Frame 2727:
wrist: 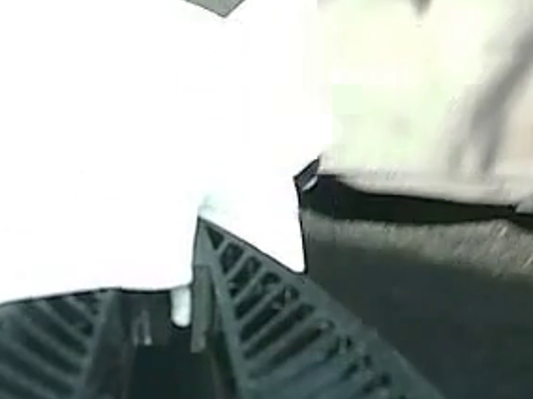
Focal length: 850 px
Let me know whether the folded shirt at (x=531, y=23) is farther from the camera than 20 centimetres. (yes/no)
Yes

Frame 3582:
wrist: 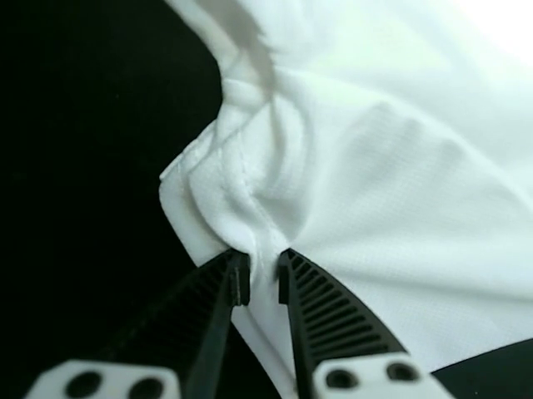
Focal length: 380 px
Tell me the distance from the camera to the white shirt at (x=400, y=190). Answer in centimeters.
14.1 centimetres

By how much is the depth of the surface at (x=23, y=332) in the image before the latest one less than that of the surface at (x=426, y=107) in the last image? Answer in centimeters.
3.2 centimetres

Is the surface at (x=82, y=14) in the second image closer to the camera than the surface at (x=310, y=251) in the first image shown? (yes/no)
Yes

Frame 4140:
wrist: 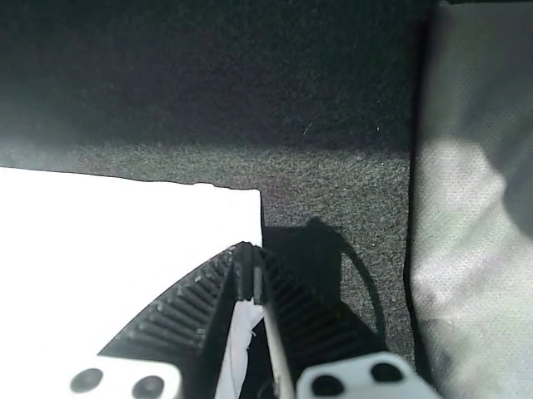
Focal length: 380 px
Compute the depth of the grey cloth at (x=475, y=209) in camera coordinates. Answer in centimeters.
15.2 centimetres

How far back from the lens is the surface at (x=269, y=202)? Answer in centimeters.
16.7 centimetres

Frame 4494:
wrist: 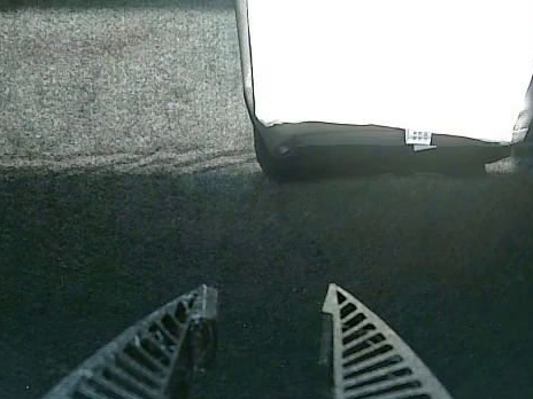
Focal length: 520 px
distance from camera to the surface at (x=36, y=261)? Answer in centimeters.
29.0 centimetres

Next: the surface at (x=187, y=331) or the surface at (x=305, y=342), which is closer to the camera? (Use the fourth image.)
The surface at (x=187, y=331)

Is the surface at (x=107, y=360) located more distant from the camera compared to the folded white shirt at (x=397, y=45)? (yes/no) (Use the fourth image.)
No

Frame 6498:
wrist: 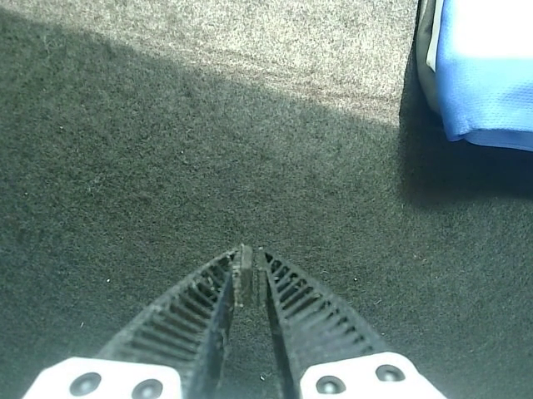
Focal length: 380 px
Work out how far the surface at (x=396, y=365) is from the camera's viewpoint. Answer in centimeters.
7.8 centimetres

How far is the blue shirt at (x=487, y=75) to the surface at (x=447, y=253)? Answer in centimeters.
9.7 centimetres

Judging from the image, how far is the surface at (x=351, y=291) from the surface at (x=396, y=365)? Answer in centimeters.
12.7 centimetres

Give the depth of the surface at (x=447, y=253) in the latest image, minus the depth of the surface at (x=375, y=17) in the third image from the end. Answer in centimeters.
6.0 centimetres

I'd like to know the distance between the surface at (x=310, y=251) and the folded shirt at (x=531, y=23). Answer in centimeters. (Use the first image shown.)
10.8 centimetres

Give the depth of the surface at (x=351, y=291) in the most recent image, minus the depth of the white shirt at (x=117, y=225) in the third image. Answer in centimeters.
3.6 centimetres

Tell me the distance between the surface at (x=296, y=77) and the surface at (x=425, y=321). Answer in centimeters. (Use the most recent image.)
15.1 centimetres

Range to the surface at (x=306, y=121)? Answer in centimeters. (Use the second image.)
13.4 centimetres

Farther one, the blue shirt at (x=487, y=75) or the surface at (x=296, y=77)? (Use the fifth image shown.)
The surface at (x=296, y=77)

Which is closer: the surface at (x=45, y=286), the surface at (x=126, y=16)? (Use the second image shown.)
The surface at (x=126, y=16)

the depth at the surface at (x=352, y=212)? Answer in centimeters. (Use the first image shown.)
29.9 centimetres

